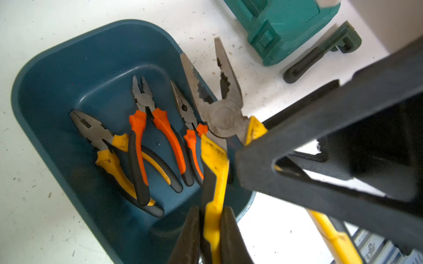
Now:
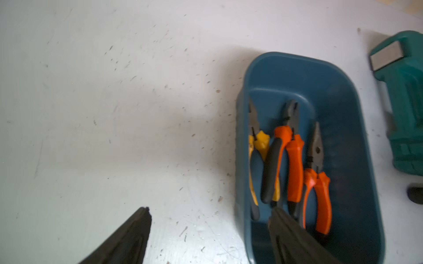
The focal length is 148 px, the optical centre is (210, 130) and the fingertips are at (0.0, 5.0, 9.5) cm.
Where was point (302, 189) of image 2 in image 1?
[186, 155]
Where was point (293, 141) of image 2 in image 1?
[155, 119]
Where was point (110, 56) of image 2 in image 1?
out of view
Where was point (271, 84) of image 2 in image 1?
[98, 78]
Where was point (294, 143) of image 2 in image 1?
[156, 121]
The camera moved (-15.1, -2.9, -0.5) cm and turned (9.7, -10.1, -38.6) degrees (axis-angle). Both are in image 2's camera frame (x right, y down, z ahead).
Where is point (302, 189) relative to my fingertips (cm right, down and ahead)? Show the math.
Match in image 1: (186, 155)
Lens distortion: small
Corrected for the turn = (186, 155) rotated by (-9.7, 10.1, 38.6) degrees = (191, 166)
Disparity in x = 191 - 302 = -111 px
Pixels from centre = 191 - 210 = -19 px
Depth = (focal length * move right - pixels from centre * move ahead) / disparity = (148 * (-15.1) - (-19) * (-0.5)) / (-111) = (-2234.8 - 9.5) / (-111) = -2244.3 / (-111) = 20.2 cm
Right of the camera ~ 12.6 cm
Down from the camera ~ 7.5 cm
From the fingertips = (right, down, depth) - fingertips = (12.6, 7.5, 20.2) - (0.0, 5.0, 9.5) = (12.6, 2.5, 10.7) cm
Is that point where the fingertips would close? no
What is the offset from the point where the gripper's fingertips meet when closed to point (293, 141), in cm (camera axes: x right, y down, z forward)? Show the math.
Match in image 1: (155, 119)
Lens distortion: small
Corrected for the turn = (155, 119) rotated by (-9.7, 10.1, 38.6) degrees = (192, 120)
Disparity in x = 192 - 293 = -101 px
Pixels from centre = 192 - 210 = -18 px
Depth = (focal length * move right - pixels from centre * move ahead) / disparity = (148 * (-15.1) - (-18) * (-0.5)) / (-101) = (-2234.8 - 9) / (-101) = -2243.8 / (-101) = 22.2 cm
Right of the camera ~ 12.5 cm
Down from the camera ~ 1.5 cm
From the fingertips = (right, down, depth) - fingertips = (12.5, 1.5, 22.2) - (0.0, 5.0, 9.5) = (12.5, -3.5, 12.7) cm
Is that point where the fingertips would close? no
